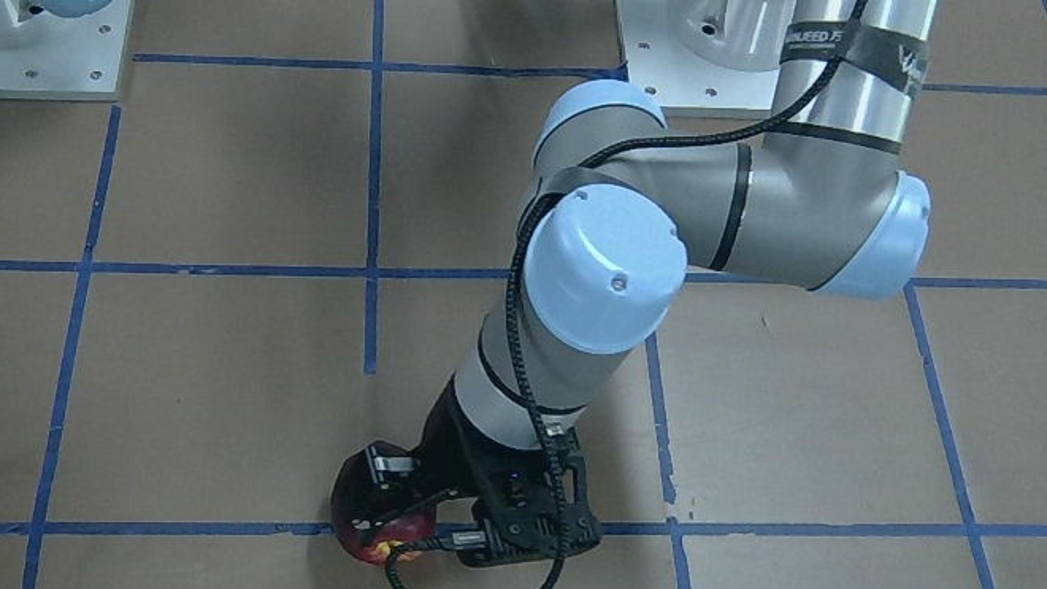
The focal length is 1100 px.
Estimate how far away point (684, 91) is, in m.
1.082
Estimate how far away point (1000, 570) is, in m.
0.861
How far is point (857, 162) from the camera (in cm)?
60.4
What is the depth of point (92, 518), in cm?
84.4
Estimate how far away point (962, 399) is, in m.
0.937
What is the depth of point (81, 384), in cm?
90.4
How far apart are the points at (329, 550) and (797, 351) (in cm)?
43.3
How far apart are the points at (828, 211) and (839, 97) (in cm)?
6.3
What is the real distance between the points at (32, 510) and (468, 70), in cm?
57.8
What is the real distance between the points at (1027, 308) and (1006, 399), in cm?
10.2
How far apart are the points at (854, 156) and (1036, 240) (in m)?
0.535
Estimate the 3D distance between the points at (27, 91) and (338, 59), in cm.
29.7
